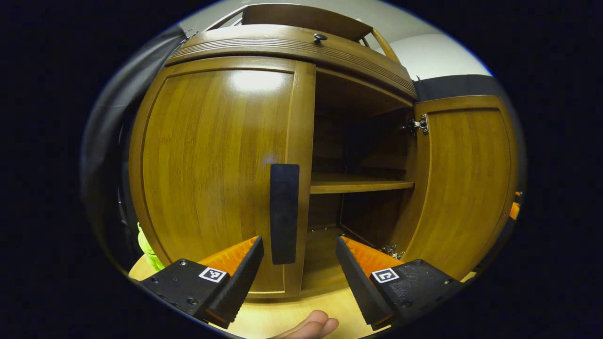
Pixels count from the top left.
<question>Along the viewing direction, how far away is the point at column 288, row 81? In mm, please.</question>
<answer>154</answer>
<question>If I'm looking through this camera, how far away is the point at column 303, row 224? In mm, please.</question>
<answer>176</answer>
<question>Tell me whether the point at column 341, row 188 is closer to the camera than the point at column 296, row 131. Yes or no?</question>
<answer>No</answer>
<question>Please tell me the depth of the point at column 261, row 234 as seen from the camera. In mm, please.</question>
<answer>162</answer>
